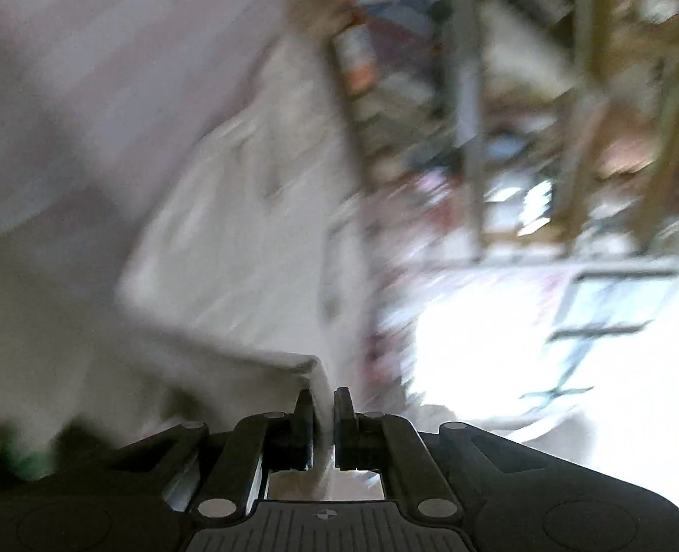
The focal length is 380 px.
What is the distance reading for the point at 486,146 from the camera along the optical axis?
780 millimetres

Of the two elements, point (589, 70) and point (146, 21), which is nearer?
point (146, 21)

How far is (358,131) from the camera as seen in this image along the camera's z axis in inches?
31.40

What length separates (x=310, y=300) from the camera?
18.72 inches

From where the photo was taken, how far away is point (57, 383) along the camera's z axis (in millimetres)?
133

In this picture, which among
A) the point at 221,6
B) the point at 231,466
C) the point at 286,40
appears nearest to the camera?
the point at 231,466

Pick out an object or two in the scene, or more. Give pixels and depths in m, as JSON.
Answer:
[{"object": "shelves", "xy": [504, 111], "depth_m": 0.719}, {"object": "pale pink checked bed cover", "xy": [51, 76], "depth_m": 0.119}]

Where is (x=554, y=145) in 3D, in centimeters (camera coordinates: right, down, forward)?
(51.4, -32.3, 75.9)

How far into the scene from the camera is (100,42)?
5.57 inches

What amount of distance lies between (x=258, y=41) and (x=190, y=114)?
175 millimetres

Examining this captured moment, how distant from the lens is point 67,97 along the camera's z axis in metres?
0.134

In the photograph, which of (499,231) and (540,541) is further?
(499,231)

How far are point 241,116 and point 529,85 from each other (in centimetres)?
65.8

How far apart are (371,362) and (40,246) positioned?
75.9 cm

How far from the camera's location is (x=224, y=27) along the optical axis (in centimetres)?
27.1

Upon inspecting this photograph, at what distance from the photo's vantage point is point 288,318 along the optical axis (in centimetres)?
40.1

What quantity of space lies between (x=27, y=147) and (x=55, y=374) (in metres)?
0.105

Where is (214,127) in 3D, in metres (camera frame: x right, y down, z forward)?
(-0.096, -0.118, 0.269)
